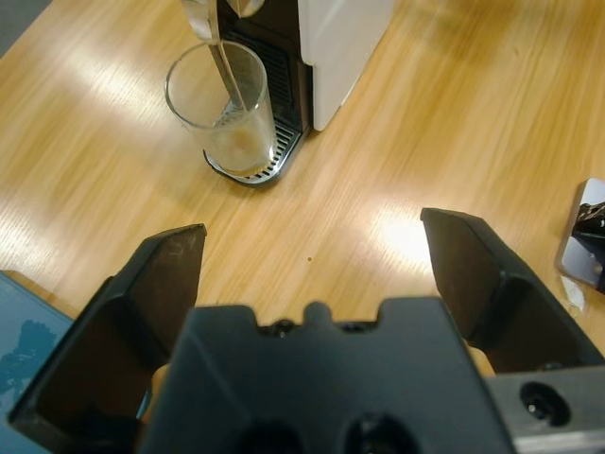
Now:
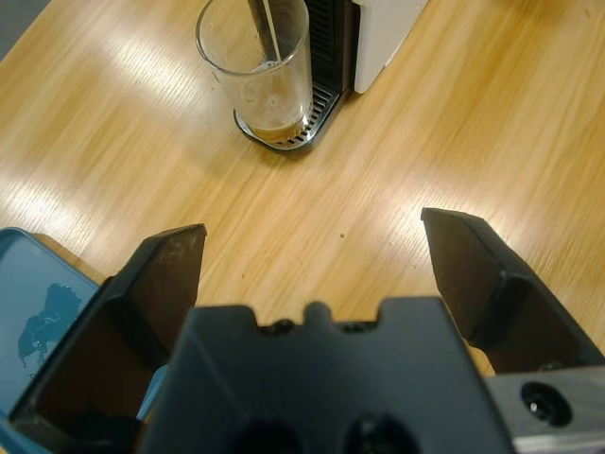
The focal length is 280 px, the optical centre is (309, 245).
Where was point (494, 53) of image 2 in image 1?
[435, 92]
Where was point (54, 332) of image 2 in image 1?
[29, 369]
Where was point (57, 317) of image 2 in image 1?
[31, 353]
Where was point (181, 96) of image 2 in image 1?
[152, 134]
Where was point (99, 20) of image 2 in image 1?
[69, 60]
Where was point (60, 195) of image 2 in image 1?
[32, 231]
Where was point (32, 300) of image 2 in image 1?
[6, 337]
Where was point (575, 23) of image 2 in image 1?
[506, 60]
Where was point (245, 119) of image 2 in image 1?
[214, 157]
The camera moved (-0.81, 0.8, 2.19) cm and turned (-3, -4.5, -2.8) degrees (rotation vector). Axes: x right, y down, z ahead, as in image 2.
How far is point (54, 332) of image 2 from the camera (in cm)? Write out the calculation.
In image 1: (29, 369)
Lens distortion: too large to triangulate
Depth by eye ≈ 26.1 cm
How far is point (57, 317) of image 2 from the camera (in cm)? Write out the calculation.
In image 1: (31, 353)
Lens distortion: too large to triangulate
Depth by eye ≈ 26.4 cm
